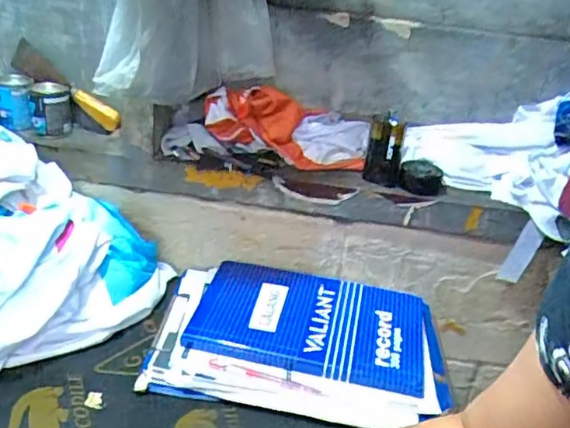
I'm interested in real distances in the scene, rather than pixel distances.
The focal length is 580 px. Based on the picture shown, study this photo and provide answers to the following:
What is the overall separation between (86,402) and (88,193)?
30.8 cm

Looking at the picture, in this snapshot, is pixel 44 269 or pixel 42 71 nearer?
pixel 44 269

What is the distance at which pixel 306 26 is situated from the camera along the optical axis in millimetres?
741

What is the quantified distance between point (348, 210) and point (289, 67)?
209mm

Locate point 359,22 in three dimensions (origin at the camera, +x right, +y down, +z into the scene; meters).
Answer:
(0.094, -0.243, 0.737)

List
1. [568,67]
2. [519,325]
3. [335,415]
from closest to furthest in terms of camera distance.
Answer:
[335,415] < [568,67] < [519,325]

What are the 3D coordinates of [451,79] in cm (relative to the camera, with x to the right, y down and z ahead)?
(22.1, -17.9, 76.9)

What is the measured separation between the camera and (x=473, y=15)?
2.420 ft

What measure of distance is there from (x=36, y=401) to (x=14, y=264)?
0.146m

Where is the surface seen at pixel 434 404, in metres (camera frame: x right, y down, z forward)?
(0.169, 0.214, 0.650)

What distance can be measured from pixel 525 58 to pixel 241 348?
51.6cm

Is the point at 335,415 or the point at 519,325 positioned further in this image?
the point at 519,325

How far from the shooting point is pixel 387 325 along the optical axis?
0.737 meters

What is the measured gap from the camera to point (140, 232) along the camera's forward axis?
2.691ft

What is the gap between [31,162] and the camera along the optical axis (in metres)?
0.750

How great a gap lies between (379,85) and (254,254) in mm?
292

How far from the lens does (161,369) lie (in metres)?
0.647

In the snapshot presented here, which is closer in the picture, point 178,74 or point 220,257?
point 178,74

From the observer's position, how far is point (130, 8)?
0.580 meters

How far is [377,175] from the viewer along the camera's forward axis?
0.760m

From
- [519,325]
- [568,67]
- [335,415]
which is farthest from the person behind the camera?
[519,325]

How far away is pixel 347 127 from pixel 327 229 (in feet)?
0.478

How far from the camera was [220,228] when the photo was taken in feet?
2.663
